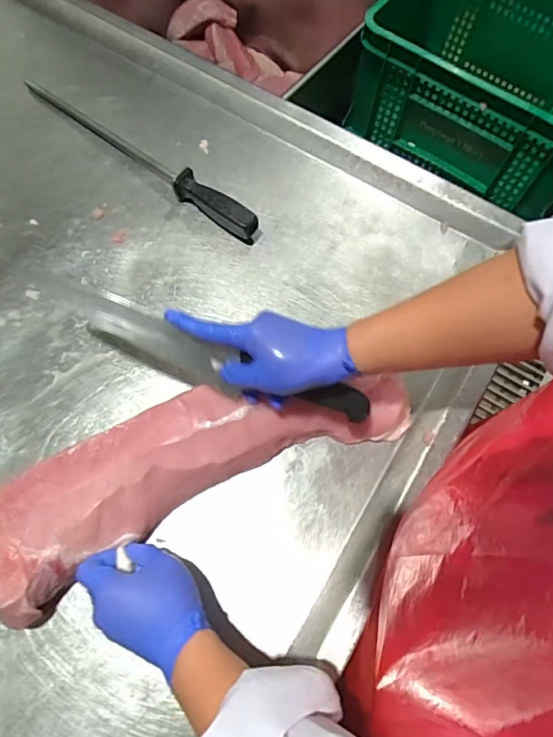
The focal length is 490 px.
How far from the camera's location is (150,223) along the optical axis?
640 millimetres

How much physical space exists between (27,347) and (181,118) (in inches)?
15.09

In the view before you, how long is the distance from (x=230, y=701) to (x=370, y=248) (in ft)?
1.687

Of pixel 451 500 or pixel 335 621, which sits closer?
pixel 451 500

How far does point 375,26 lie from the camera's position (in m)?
0.928

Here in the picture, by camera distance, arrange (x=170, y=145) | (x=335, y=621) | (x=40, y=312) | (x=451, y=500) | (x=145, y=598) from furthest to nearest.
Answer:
1. (x=170, y=145)
2. (x=40, y=312)
3. (x=335, y=621)
4. (x=145, y=598)
5. (x=451, y=500)

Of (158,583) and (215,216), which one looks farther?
(215,216)

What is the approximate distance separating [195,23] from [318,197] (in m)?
1.004

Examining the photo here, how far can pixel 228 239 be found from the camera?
640 mm

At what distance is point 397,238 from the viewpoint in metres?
0.639

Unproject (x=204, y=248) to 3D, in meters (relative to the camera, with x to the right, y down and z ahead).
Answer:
(-0.093, -0.156, 0.637)

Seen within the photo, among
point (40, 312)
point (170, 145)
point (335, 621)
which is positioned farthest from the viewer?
point (170, 145)

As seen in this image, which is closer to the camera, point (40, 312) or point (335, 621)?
point (335, 621)

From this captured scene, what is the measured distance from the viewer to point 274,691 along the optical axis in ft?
1.124

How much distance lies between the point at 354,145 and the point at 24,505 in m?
0.589

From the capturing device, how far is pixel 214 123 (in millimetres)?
690

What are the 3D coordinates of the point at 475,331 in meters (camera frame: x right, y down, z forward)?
(0.160, -0.030, 0.393)

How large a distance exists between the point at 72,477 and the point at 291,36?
1466mm

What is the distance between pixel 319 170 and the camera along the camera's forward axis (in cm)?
67.4

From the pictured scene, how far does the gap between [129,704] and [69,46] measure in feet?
2.782

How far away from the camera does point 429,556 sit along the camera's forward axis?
348 millimetres

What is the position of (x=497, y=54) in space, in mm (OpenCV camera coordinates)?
(524, -745, 1157)

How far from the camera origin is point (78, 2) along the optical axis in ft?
2.385
